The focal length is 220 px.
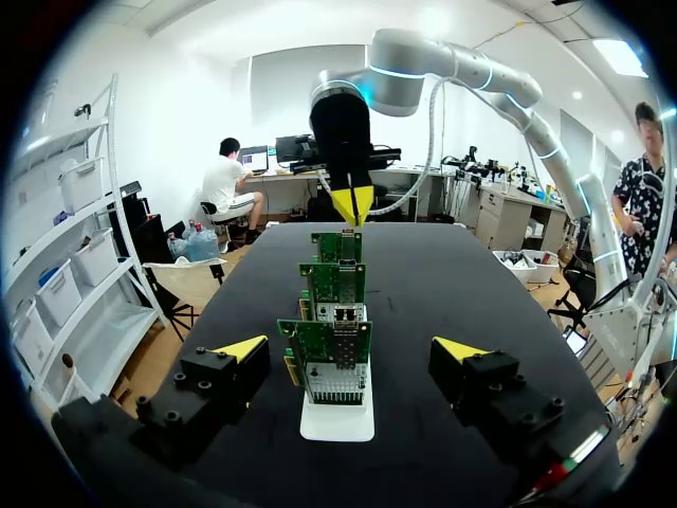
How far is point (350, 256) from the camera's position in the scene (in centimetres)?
28.3

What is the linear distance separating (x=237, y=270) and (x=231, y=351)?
45.6cm

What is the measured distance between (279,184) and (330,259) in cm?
286.5

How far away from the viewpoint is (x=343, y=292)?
0.218 m

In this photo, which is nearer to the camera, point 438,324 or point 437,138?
point 438,324

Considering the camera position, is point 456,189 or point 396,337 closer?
point 396,337

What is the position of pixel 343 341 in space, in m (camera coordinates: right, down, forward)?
(-0.004, 0.056, 0.145)

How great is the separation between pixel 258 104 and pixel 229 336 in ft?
10.835

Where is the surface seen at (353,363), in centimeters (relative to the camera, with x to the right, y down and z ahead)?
(0.4, 7.9, 15.6)

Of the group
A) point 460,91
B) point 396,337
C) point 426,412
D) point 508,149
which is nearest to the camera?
point 426,412

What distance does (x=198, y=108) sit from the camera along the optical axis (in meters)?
1.805

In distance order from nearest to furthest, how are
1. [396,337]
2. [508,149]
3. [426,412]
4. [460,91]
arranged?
[426,412]
[396,337]
[460,91]
[508,149]

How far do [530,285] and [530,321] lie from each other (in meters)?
1.869

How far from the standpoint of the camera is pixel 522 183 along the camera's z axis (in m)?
2.165

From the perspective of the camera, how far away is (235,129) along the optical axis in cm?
256.3

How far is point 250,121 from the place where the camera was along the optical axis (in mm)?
2515

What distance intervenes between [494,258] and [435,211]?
100.36 inches

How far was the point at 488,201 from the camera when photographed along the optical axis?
1736 millimetres

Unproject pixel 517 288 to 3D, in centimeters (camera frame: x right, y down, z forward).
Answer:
(39.0, 6.8, 40.3)

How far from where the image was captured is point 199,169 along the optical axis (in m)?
2.155

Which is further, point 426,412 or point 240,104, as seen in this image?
point 240,104

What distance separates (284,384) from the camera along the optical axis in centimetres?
24.2

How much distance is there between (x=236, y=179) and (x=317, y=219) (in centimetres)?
105.7
